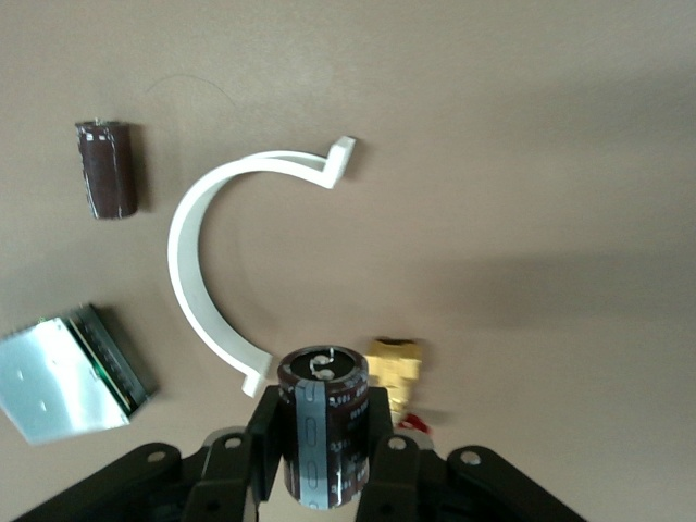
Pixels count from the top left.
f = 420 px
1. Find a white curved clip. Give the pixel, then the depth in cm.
(188,265), 29.9 centimetres
